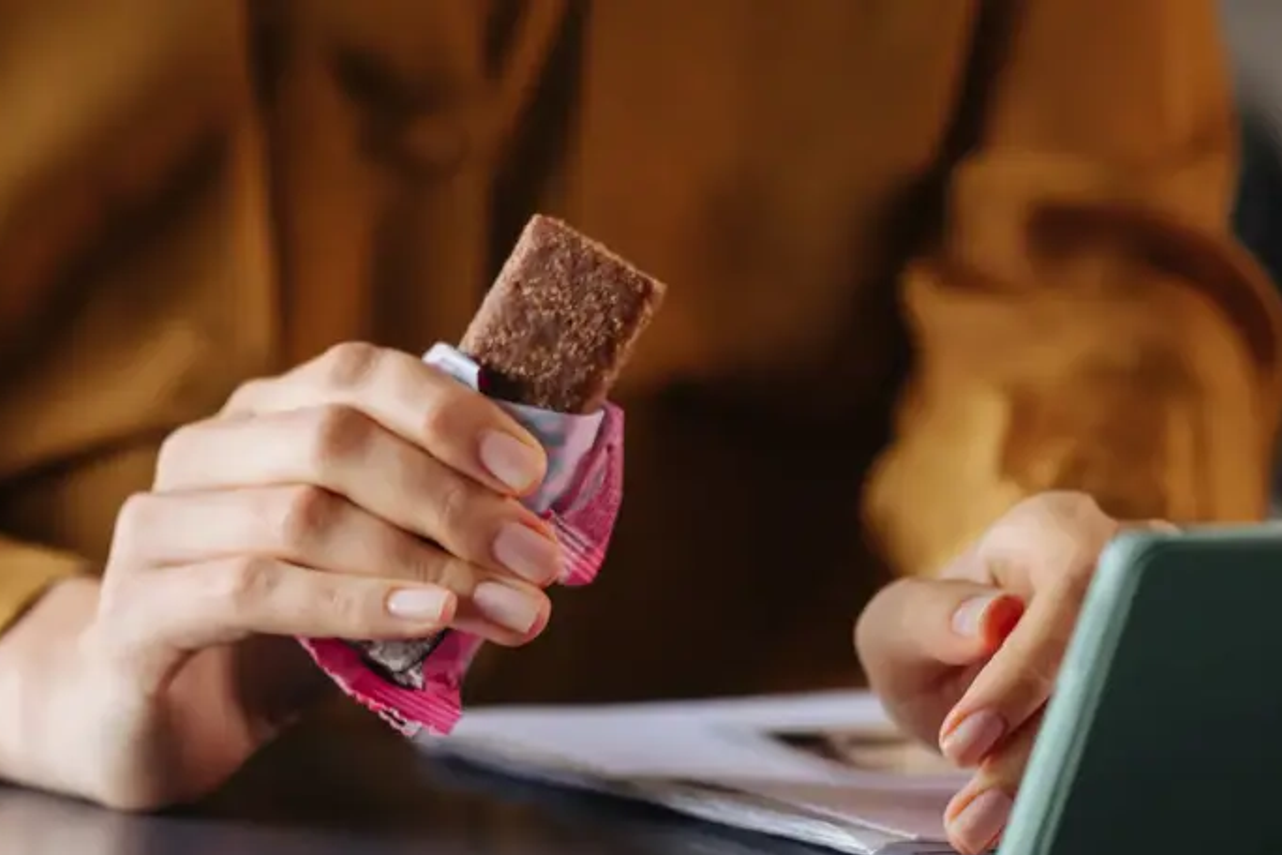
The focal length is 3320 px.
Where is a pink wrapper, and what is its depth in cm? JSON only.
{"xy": [555, 503], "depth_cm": 68.1}
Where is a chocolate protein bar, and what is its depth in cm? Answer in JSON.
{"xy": [546, 351], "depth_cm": 66.4}
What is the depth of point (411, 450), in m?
0.674
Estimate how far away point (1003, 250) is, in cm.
97.6
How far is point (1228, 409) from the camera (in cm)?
95.9
